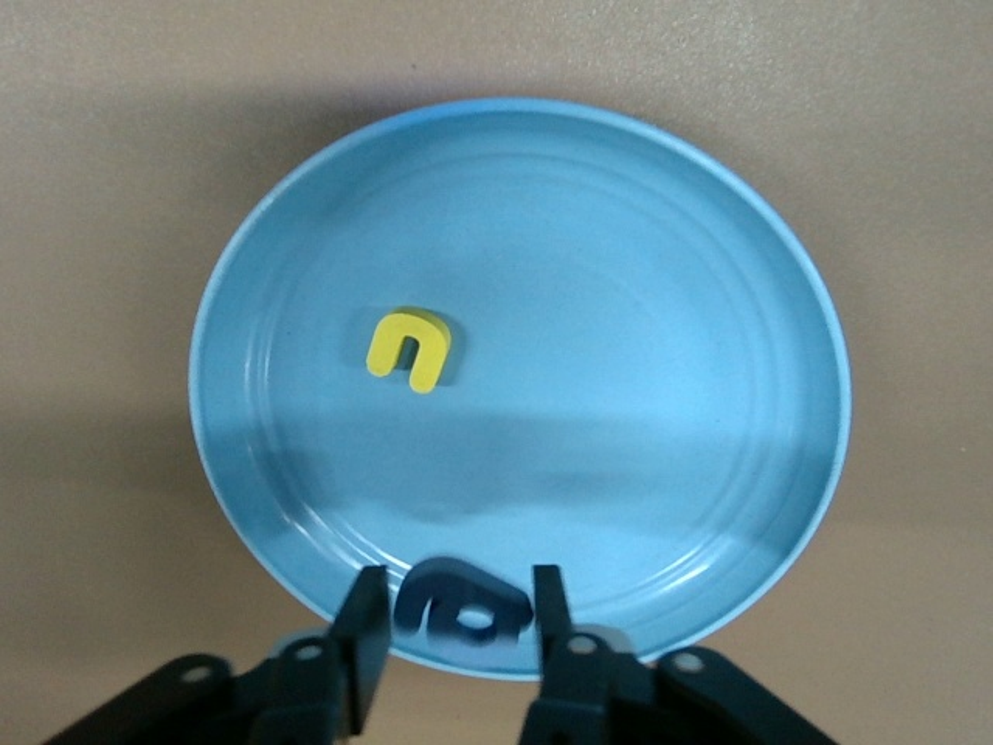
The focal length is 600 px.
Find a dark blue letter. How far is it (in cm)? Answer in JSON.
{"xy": [458, 607], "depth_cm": 17.7}
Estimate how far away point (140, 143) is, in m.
0.177
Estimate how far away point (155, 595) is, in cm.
25.4
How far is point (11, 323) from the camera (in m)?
0.204
